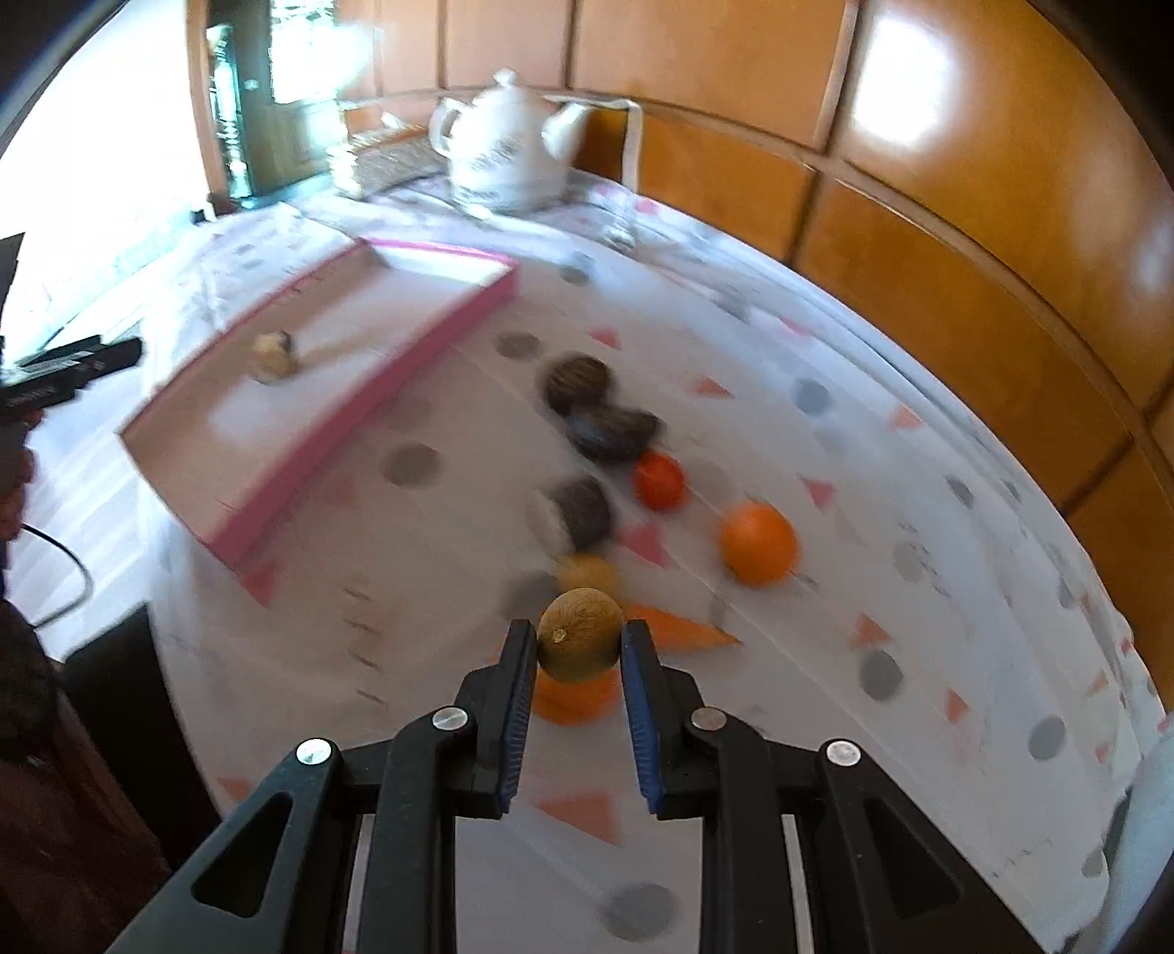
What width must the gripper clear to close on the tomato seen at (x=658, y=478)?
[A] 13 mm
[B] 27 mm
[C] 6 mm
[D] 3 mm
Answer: B
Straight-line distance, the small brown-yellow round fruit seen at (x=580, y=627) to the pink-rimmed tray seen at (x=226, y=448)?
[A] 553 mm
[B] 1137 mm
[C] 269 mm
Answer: C
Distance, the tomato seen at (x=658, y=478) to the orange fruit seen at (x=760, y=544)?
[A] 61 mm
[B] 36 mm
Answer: A
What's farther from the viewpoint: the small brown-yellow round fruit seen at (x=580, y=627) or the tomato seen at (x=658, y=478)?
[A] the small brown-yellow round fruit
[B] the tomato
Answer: B
